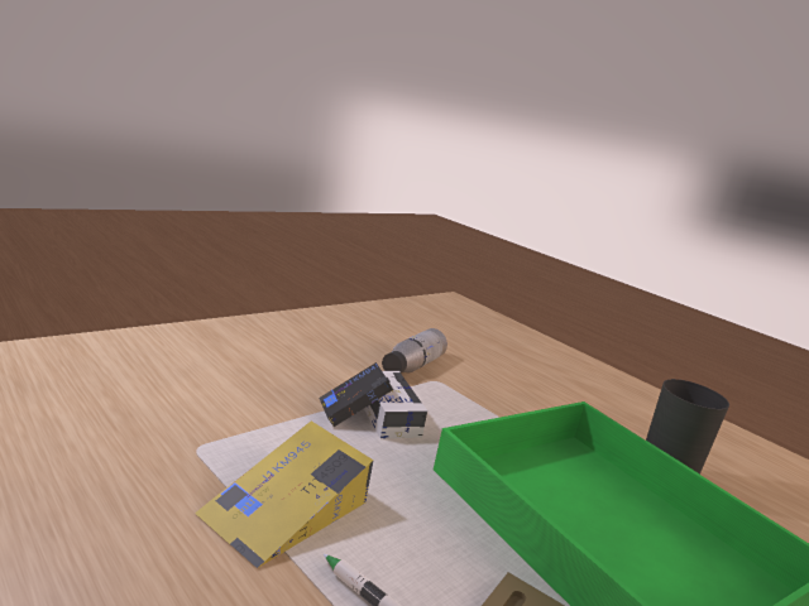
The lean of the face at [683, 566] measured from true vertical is 90°.
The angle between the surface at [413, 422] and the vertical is 0°.
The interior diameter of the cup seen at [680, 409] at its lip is 6.4 cm.
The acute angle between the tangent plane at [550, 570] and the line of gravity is 0°.
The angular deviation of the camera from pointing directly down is 72°.
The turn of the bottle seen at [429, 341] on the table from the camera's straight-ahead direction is 28°.
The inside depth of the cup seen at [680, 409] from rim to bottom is 10.1 cm.
